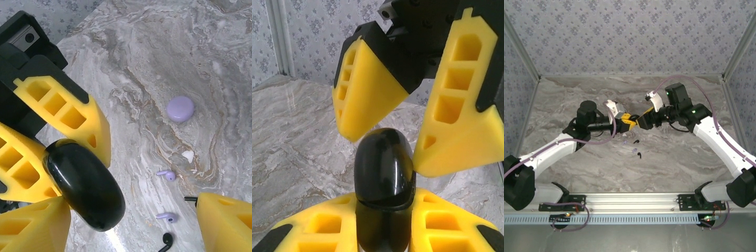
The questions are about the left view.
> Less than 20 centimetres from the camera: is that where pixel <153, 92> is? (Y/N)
N
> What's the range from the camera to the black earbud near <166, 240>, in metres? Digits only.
0.297
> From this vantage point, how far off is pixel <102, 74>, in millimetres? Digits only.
498
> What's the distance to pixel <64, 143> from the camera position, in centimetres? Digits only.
9.8
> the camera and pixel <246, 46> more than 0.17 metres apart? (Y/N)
Y
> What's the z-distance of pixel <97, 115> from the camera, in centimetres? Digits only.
10.9
